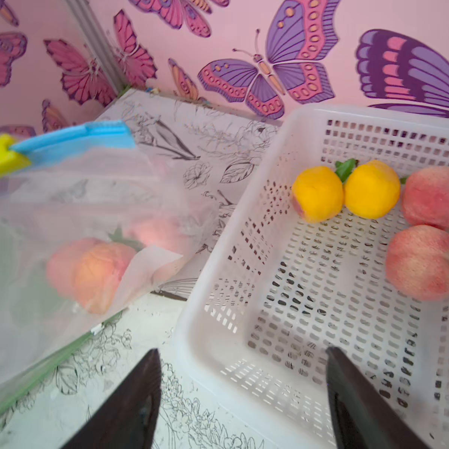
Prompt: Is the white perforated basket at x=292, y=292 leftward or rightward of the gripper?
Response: I'd say right.

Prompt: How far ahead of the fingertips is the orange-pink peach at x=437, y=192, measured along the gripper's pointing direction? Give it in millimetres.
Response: Close to 212mm.

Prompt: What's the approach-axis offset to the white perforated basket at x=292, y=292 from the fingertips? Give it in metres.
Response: The white perforated basket at x=292, y=292 is 0.19m ahead.

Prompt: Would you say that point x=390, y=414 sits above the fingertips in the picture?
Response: No.

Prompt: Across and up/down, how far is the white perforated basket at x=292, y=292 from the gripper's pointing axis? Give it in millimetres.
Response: Shift 62mm to the right and 136mm down.

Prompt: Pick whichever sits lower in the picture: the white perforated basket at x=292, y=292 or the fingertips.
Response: In the picture, the fingertips appear lower than the white perforated basket at x=292, y=292.

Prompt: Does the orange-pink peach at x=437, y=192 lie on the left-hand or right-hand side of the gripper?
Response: Should be right.

